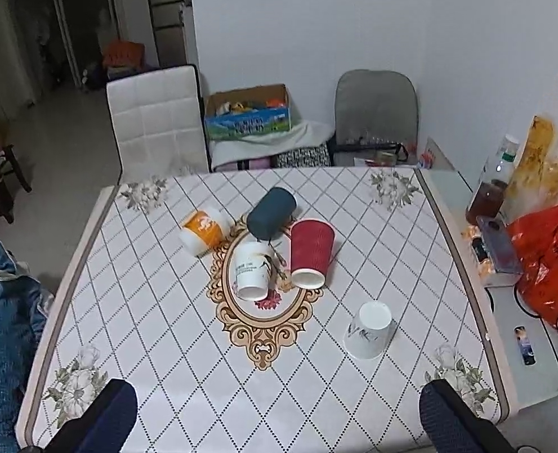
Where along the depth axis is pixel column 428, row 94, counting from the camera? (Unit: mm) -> It's 1366 mm away.
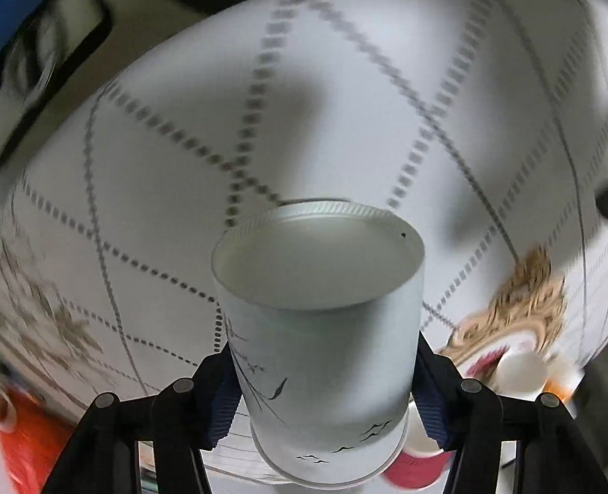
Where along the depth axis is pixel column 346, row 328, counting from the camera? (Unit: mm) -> It's 62 mm away.
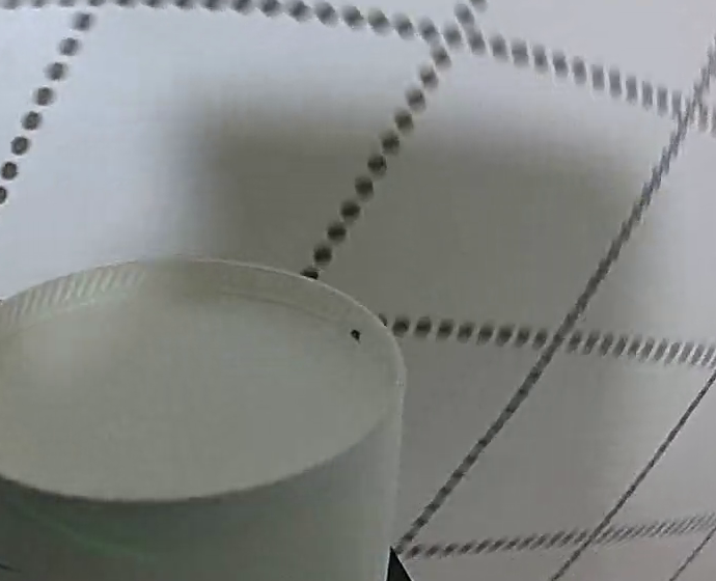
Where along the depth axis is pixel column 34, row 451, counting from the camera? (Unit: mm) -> It's 56 mm away.
